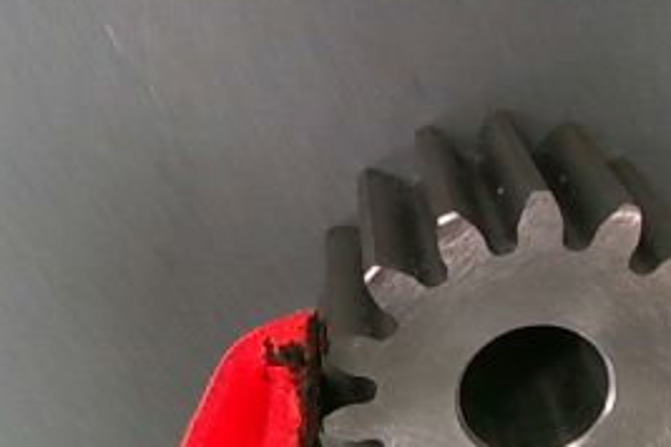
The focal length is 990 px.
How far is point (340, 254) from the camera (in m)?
0.111
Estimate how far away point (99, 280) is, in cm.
12.1
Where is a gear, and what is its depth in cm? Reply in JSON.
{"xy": [501, 295], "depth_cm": 9.2}
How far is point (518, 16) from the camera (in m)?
0.116
